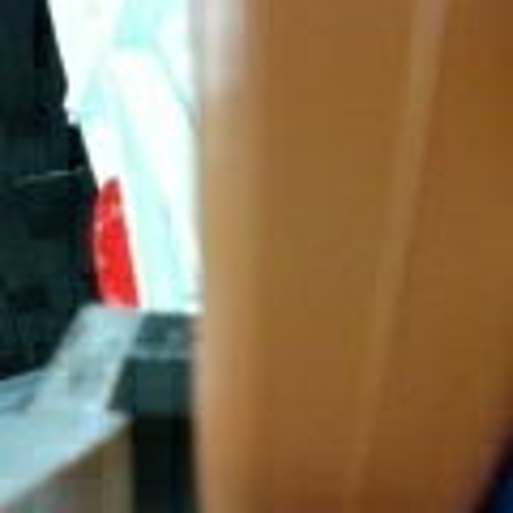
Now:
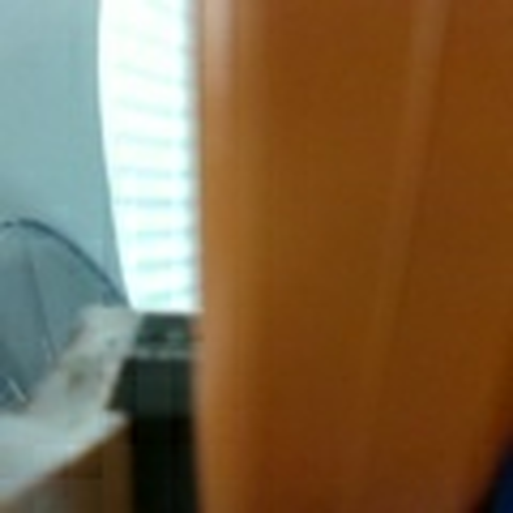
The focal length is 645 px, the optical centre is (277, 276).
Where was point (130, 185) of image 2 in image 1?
out of view
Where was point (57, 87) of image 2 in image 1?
out of view
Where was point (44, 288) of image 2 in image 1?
out of view
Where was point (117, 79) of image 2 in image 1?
out of view
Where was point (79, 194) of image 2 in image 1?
out of view
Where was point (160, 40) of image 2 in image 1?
out of view
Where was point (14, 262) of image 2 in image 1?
out of view
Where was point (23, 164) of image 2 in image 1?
out of view
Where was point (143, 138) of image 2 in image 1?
out of view
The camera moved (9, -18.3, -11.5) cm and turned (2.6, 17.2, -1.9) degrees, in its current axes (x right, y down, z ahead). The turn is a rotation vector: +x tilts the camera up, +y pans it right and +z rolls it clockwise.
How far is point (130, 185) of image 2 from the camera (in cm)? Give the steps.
Match in image 1: out of view, so can't triangulate
Estimated depth ~ 17.8 cm
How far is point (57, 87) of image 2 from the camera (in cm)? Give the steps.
Match in image 1: out of view, so can't triangulate
Estimated depth ~ 24.1 cm
